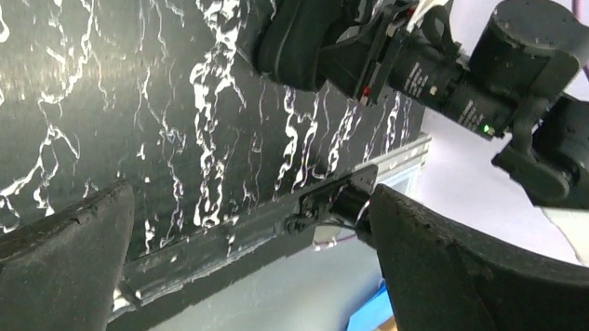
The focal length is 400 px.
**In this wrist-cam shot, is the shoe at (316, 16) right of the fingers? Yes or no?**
Yes

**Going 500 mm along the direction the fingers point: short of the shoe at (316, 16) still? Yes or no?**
No

